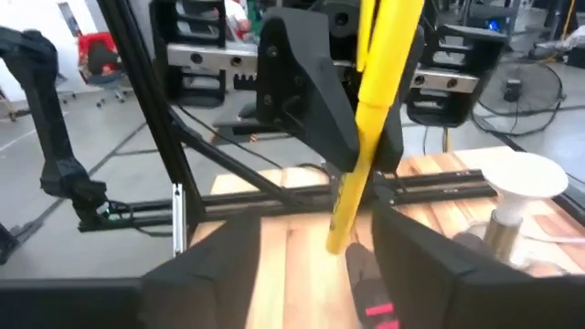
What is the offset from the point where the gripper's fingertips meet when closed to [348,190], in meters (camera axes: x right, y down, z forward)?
(0.014, -0.008, 0.016)

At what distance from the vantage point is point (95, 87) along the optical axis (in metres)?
5.03

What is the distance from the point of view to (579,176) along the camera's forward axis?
1909 mm

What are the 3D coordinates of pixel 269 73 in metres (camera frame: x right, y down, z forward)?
(-0.010, -0.046, 0.147)

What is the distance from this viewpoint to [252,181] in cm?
59.3

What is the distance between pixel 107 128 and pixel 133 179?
1.66 metres

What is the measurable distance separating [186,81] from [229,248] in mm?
131

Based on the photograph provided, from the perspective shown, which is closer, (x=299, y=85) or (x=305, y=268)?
(x=299, y=85)

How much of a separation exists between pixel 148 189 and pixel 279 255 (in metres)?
2.18

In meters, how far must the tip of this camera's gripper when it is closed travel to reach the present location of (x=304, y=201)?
0.52

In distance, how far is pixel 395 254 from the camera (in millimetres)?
86

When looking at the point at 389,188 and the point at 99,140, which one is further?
the point at 99,140

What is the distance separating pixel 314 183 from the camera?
720 millimetres

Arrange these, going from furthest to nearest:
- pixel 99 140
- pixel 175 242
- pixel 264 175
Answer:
pixel 99 140 → pixel 264 175 → pixel 175 242

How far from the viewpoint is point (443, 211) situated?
0.58 m

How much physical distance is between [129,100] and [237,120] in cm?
457.8

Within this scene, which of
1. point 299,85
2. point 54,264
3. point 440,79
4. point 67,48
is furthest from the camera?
point 67,48

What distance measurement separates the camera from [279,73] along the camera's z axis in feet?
0.48

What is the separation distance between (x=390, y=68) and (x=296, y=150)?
8.536ft

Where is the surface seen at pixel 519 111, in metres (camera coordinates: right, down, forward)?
(1.858, -0.442, 2.358)

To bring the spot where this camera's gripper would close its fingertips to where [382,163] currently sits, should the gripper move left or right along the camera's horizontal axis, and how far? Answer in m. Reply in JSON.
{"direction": "right", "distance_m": 0.023}

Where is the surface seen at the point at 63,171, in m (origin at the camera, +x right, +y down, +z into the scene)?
(-0.462, 0.010, 0.598)

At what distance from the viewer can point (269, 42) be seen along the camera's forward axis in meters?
0.14

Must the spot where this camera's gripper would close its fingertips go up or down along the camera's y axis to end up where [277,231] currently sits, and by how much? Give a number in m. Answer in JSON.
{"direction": "down", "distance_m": 0.114}

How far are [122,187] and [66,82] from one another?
12.036 feet

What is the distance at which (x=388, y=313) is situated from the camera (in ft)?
1.40

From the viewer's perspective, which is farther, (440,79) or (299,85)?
(440,79)
